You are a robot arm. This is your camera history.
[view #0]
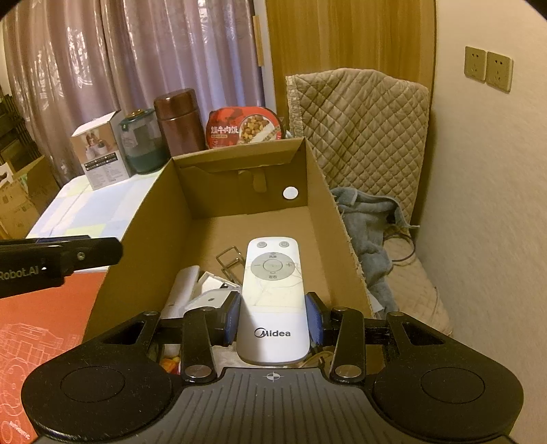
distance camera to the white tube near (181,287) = 13 inches.
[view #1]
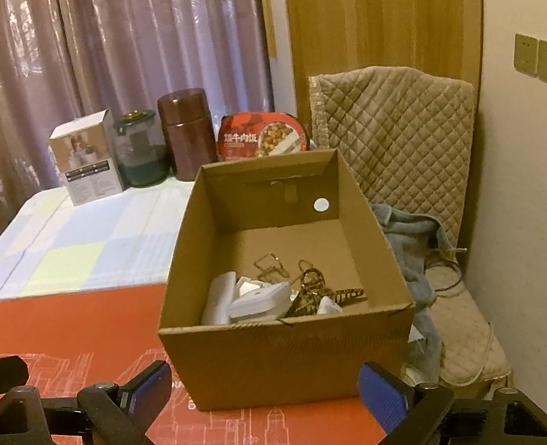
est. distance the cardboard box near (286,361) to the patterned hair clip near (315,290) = 6 inches.
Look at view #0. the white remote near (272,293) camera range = 6 inches.
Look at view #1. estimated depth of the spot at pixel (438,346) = 28 inches.
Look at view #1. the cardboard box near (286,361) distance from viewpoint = 12 inches.
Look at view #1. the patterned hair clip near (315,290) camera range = 18 inches.
